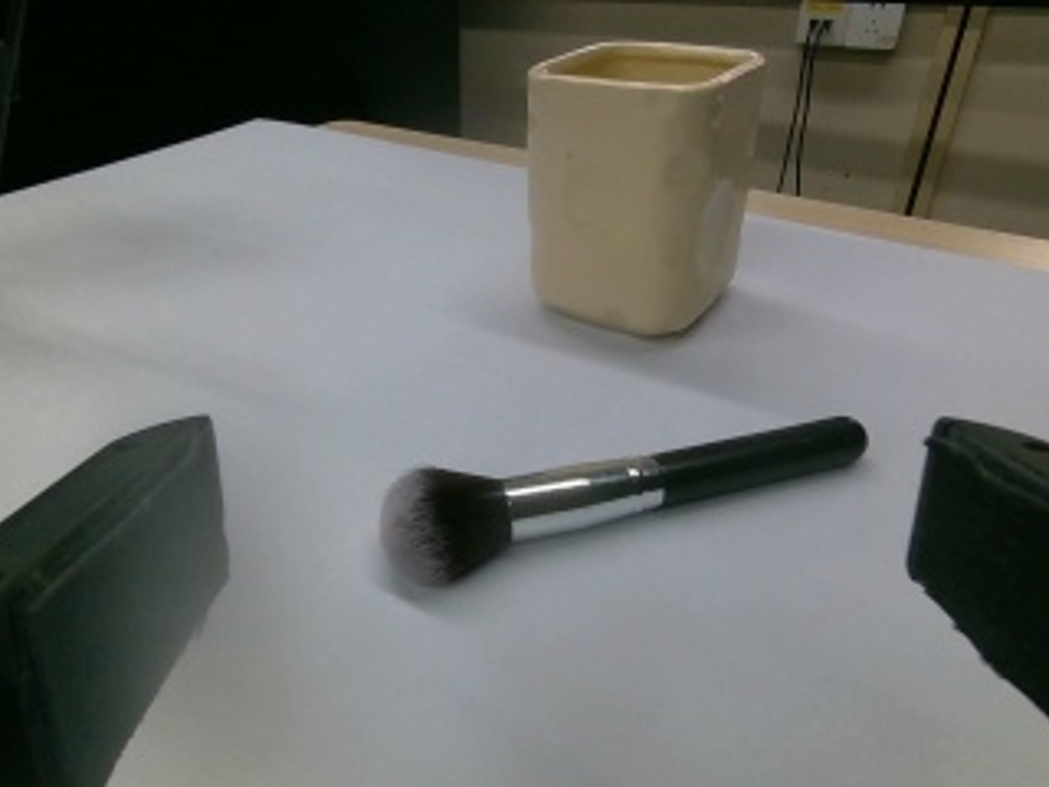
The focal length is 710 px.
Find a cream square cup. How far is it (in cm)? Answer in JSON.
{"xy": [644, 106], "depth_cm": 26.2}
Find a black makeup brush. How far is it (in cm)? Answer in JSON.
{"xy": [457, 516], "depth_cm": 20.7}
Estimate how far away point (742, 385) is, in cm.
29.1
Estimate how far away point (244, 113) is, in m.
1.302
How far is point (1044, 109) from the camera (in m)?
1.201
